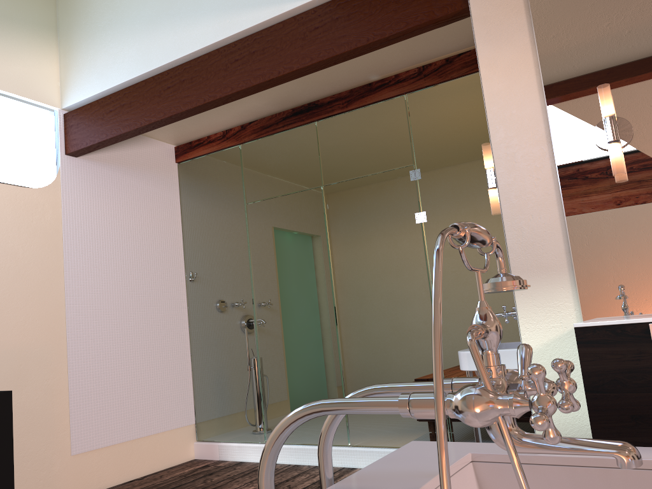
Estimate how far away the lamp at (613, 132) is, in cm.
201.2
